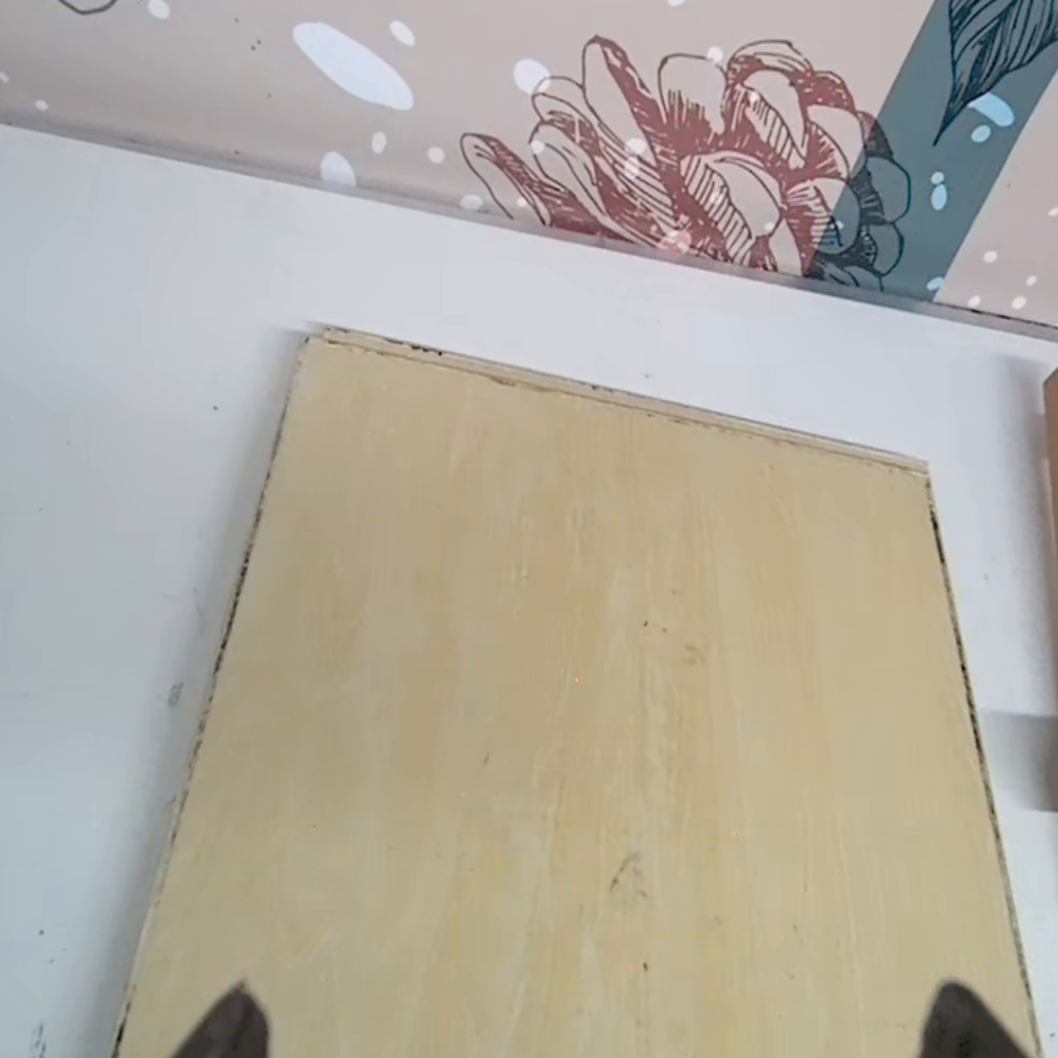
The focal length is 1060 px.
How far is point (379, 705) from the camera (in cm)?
37.1
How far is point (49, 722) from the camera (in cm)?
36.1
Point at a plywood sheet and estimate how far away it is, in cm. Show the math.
Location: (589, 862)
Edges: (175, 835), (1031, 1029)
Apparent span = √((1031 - 175)² + (1029 - 835)²) = 878 px
Actual span ≈ 29.4 cm
Distance from the camera = focal length · actual span / apparent span = 1060 · 29.4 / 878 = 35.5 cm
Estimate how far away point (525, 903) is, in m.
0.346
